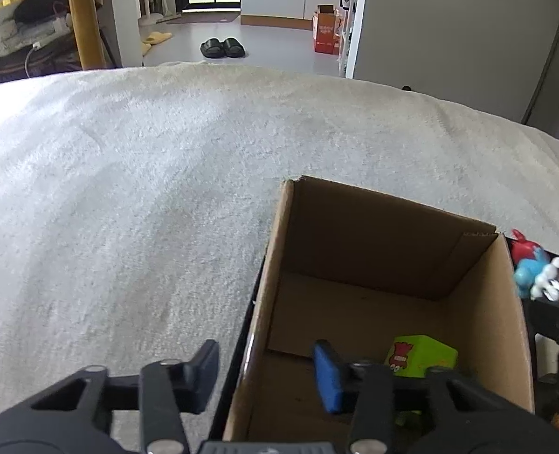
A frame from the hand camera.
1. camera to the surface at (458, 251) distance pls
around 21.9 centimeters
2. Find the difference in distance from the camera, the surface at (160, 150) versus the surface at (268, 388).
around 19.9 centimeters
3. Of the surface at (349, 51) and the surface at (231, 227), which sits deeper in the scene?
the surface at (349, 51)
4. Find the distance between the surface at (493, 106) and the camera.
around 137.2 centimeters
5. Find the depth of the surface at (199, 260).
around 28.8 centimeters
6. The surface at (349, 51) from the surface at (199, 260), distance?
around 149.2 centimeters
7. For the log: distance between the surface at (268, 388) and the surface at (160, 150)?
around 31.6 centimeters
